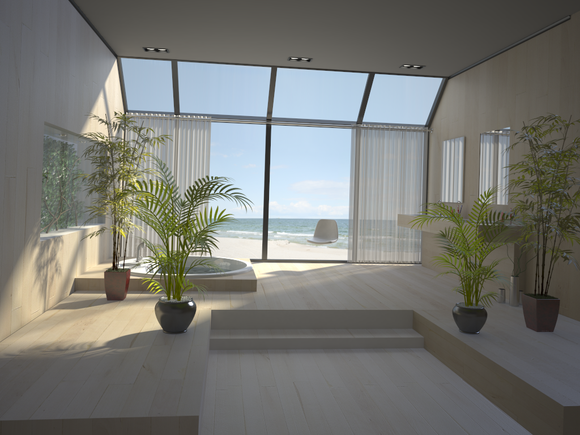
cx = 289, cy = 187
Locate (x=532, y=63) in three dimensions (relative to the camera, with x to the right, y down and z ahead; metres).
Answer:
(2.50, -1.28, 5.17)

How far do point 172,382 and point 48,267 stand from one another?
211 cm

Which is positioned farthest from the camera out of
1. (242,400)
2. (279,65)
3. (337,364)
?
(279,65)

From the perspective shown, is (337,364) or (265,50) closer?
(337,364)

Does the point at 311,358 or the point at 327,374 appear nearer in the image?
the point at 327,374

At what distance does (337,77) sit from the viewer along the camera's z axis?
17815 millimetres

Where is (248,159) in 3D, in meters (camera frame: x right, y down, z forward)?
(-1.45, -0.99, 17.66)

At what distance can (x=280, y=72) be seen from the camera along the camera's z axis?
1781 cm

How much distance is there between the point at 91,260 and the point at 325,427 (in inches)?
148

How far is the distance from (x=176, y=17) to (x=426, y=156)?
432 cm

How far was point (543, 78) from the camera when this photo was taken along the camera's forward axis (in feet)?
16.3

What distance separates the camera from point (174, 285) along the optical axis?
202 inches

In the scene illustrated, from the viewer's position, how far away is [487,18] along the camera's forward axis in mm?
4774

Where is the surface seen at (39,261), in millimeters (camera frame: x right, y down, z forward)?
(-2014, 596, 4038)

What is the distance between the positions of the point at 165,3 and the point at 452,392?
4005 millimetres

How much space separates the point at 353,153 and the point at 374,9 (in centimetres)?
310

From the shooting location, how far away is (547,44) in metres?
4.93

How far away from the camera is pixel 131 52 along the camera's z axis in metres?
6.37

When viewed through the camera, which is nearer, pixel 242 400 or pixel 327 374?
pixel 242 400

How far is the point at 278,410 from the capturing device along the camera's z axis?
301 cm

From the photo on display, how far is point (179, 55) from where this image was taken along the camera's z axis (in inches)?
253

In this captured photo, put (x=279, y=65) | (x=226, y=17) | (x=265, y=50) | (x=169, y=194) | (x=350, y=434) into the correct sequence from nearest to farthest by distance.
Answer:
1. (x=350, y=434)
2. (x=169, y=194)
3. (x=226, y=17)
4. (x=265, y=50)
5. (x=279, y=65)

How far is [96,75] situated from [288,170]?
12.4m
